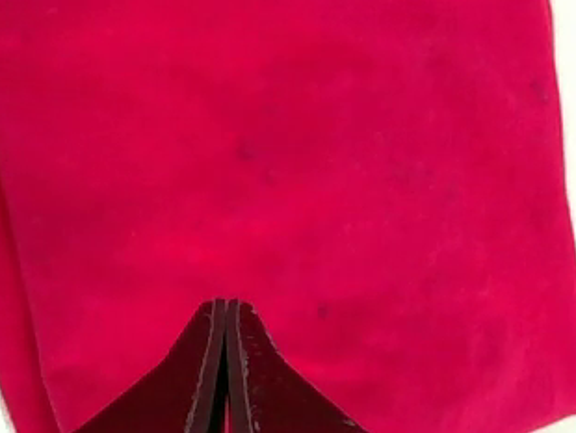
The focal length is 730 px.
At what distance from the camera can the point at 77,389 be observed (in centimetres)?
22.0

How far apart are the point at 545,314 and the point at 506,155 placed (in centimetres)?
7.2

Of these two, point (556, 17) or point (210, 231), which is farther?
point (556, 17)

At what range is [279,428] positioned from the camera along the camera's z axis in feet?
0.269

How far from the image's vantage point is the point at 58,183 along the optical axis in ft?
0.682

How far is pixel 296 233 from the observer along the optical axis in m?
0.245

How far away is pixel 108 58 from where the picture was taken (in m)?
0.209

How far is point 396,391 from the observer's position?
10.81 inches

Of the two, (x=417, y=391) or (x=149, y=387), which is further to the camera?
(x=417, y=391)

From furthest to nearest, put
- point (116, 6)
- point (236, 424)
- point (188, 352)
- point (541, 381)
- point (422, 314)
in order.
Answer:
1. point (541, 381)
2. point (422, 314)
3. point (116, 6)
4. point (188, 352)
5. point (236, 424)

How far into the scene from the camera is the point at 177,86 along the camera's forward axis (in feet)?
0.718

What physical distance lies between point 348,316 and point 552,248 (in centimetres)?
10.0

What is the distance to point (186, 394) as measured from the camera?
0.093 m

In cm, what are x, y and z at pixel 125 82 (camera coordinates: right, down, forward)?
(-4.8, -3.9, 21.2)

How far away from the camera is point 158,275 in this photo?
226mm

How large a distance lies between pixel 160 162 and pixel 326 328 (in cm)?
8.3

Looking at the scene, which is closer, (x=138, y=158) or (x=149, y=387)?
(x=149, y=387)

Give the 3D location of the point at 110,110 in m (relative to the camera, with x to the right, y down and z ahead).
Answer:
(-0.052, -0.031, 0.211)

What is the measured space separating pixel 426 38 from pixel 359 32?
2.7 cm

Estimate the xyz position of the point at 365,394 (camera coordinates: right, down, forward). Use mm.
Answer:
(28, 65, 267)

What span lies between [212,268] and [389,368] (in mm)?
82

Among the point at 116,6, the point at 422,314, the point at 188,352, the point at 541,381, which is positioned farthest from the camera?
the point at 541,381
